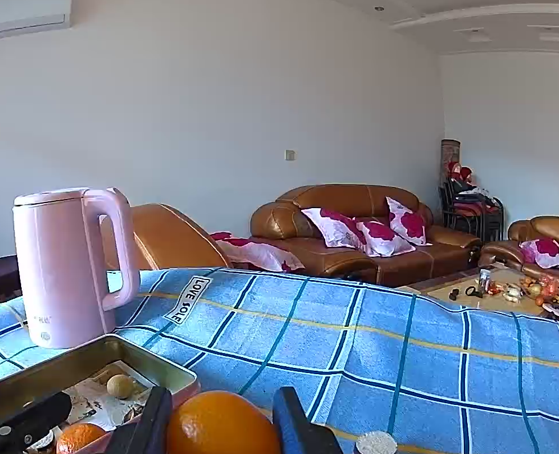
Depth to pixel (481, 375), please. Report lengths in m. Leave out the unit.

0.33

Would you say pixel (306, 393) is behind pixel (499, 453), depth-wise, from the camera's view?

Yep.

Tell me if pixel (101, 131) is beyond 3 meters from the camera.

Nope.

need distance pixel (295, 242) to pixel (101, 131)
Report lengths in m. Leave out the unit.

1.52

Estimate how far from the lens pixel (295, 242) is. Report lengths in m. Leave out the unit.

2.40

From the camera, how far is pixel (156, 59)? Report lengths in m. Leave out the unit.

2.24

